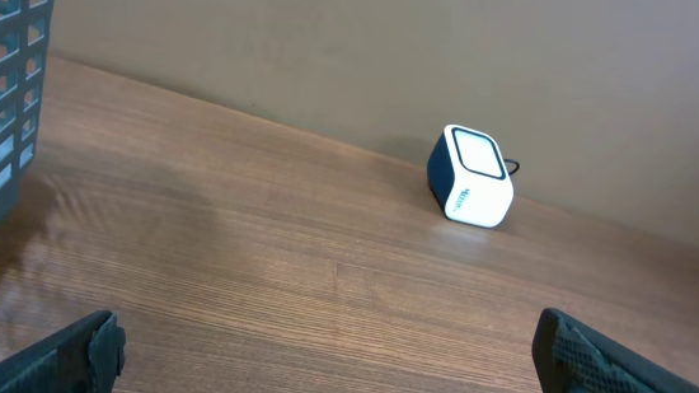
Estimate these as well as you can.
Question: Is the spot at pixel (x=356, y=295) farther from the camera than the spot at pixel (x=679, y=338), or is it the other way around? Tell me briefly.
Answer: The spot at pixel (x=679, y=338), by depth.

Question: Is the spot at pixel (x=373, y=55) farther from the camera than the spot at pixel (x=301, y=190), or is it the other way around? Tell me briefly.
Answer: The spot at pixel (x=373, y=55), by depth.

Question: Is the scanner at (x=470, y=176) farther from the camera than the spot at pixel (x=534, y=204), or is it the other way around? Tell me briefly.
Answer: The spot at pixel (x=534, y=204), by depth.

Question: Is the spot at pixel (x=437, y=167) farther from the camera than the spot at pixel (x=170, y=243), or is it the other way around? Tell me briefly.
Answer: The spot at pixel (x=437, y=167), by depth.

